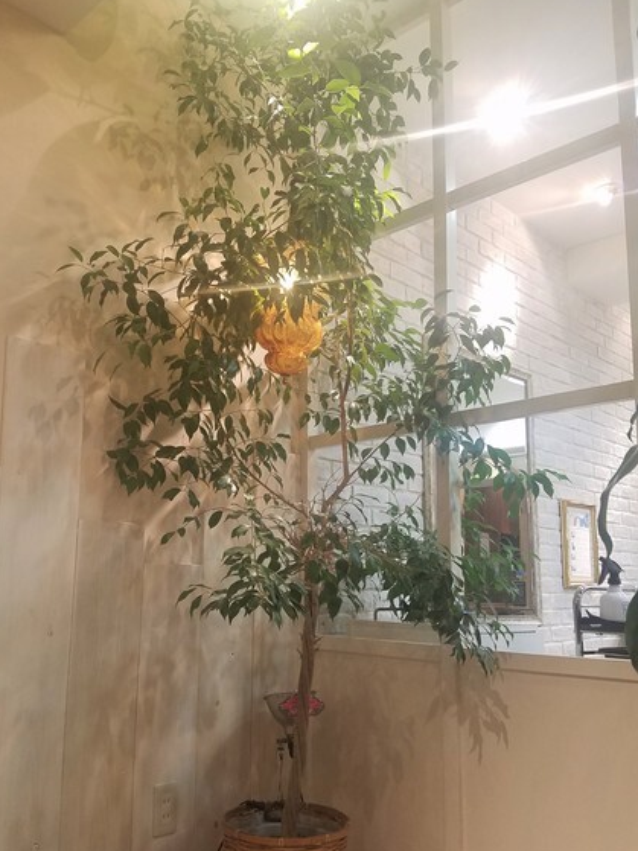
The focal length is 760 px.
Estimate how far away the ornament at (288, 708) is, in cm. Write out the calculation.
Edges: (271, 716), (317, 695)
Actual span ≈ 12.5 cm
Apparent span = √((317 - 271)² + (716 - 695)²) = 51 px
Distance = focal length · actual span / apparent span = 760 · 12.5 / 51 = 186.3 cm
